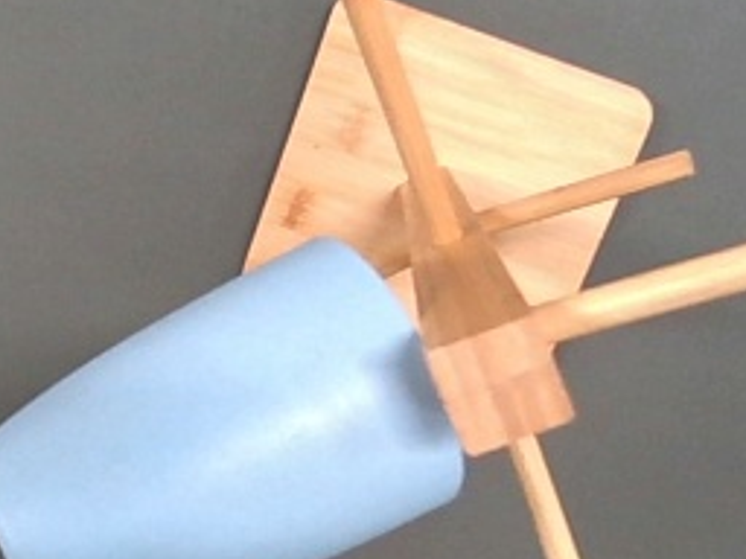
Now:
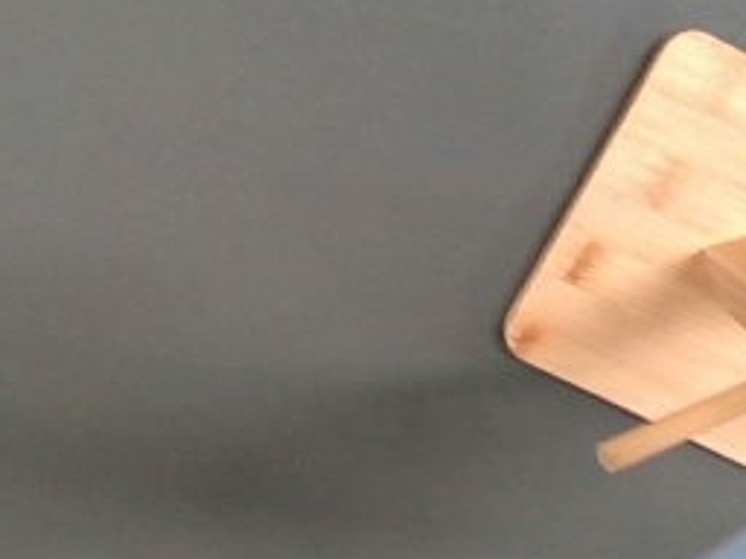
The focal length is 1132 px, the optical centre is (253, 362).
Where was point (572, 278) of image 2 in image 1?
[290, 223]
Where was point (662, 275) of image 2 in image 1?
[369, 212]
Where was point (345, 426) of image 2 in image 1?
hidden
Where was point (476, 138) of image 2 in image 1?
[193, 109]
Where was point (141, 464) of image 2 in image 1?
out of view
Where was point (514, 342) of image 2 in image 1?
hidden
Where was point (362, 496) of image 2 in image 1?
hidden
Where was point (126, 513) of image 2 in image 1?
out of view
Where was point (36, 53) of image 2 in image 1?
out of view
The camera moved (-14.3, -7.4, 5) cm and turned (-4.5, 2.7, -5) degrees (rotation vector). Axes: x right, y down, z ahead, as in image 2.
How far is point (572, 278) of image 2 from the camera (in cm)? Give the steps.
Match in image 1: (290, 223)
Lens distortion: small
Without the rotation = (290, 223) rotated by (4.5, -2.7, 5) degrees = (253, 133)
Disparity in x = 253 - 572 = -319 px
Pixels from centre = 253 - 253 = 0 px
Depth = (focal length × move right - pixels from centre × move ahead) / disparity = (1132 × (-14.3) - 0 × 5) / (-319) = (-16187.6 - 0) / (-319) = -16187.6 / (-319) = 50.7 cm
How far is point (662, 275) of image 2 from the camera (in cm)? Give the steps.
Match in image 1: (369, 212)
Lens distortion: small
Without the rotation = (369, 212) rotated by (4.5, -2.7, 5) degrees = (333, 130)
Disparity in x = 333 - 662 = -329 px
Pixels from centre = 333 - 253 = 80 px
Depth = (focal length × move right - pixels from centre × move ahead) / disparity = (1132 × (-14.3) - 80 × 5) / (-329) = (-16187.6 - 400) / (-329) = -16587.6 / (-329) = 50.4 cm
